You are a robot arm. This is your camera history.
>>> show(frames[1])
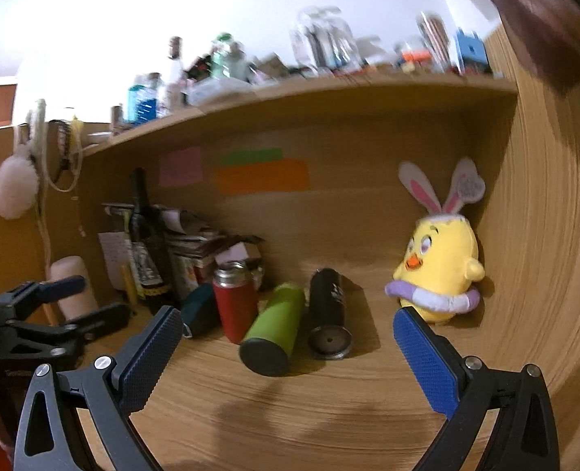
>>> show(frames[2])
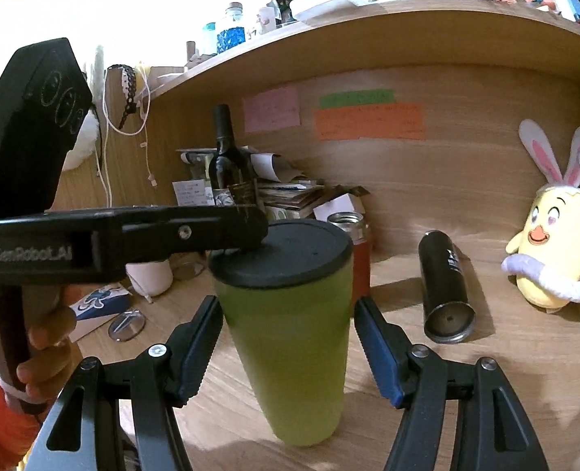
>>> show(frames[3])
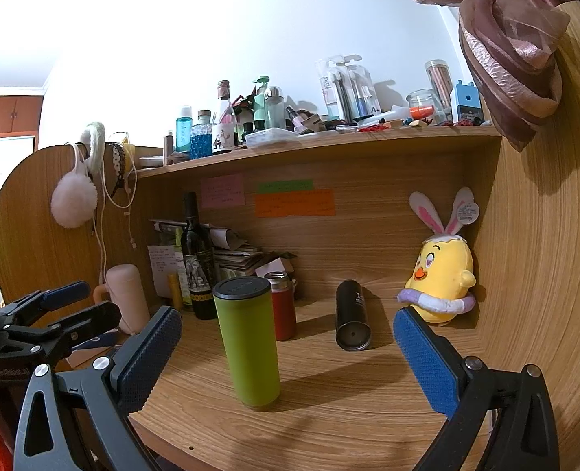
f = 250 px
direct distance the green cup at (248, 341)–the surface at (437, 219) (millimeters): 453
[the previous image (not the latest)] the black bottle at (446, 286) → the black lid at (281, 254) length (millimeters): 239
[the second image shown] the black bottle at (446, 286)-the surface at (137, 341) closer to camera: black bottle at (446, 286)
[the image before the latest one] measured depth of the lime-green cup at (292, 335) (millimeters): 92
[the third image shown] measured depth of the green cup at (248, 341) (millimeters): 253
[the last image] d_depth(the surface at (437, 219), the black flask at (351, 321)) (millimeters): 79
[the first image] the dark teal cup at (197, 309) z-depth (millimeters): 381
